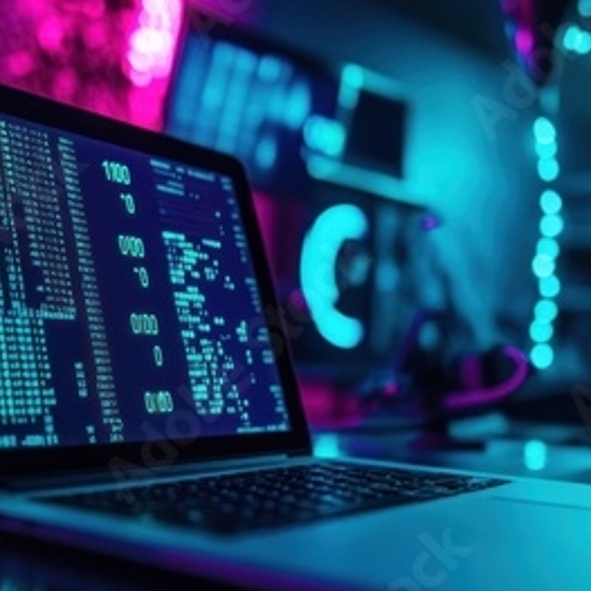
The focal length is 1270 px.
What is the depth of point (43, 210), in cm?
77.8
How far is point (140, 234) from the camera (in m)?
0.83
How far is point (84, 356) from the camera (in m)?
0.77
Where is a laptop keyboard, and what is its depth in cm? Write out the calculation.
Position in the image: (277, 495)
Endpoints: (43, 499), (506, 482)
Size in pixels = sqrt((506 - 43)^2 + (499 - 482)^2) = 463 px
Actual size ≈ 25.0 cm
Depth = focal length * actual size / size in pixels = 1270 * 25.0 / 463 = 68.6 cm
